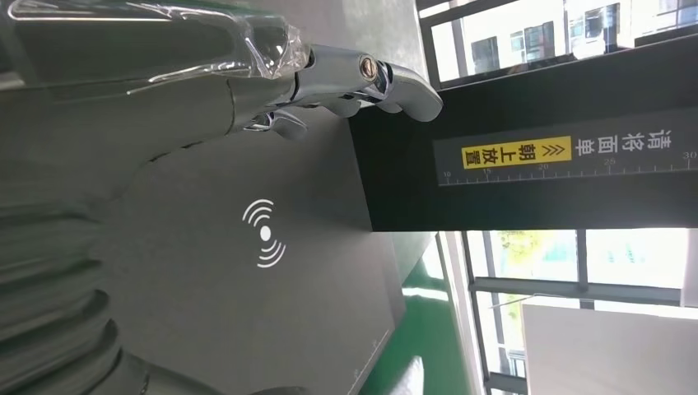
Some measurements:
Question: the depth at point x=211, y=375?
Answer: 8.2in

